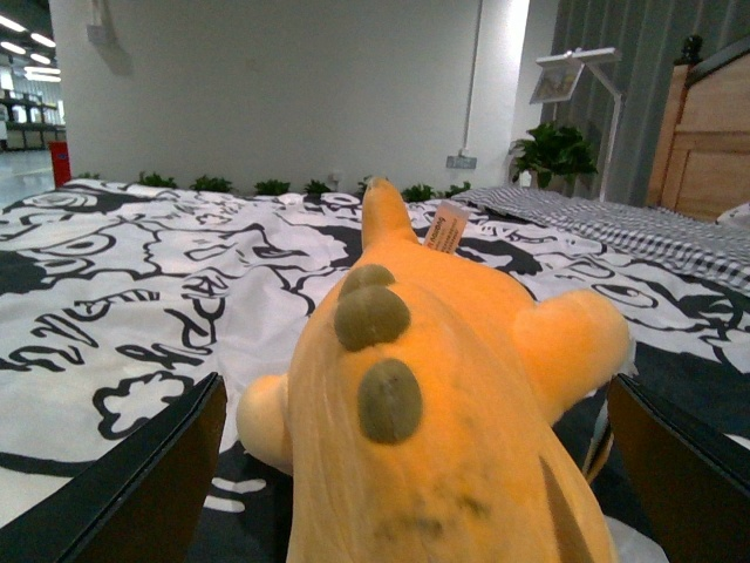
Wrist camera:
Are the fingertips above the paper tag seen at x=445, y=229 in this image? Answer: No.
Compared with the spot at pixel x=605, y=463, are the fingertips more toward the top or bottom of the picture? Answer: The fingertips are nearer the top of the picture than the spot at pixel x=605, y=463.
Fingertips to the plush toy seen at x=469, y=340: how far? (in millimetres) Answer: Roughly 52 millimetres.
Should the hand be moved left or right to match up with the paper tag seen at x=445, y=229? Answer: Hmm, right.
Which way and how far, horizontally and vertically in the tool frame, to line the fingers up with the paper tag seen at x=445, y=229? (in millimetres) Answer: You'd move 37 millimetres to the right and 50 millimetres down.
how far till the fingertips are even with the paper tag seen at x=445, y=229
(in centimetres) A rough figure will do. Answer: That'd be 20 centimetres.
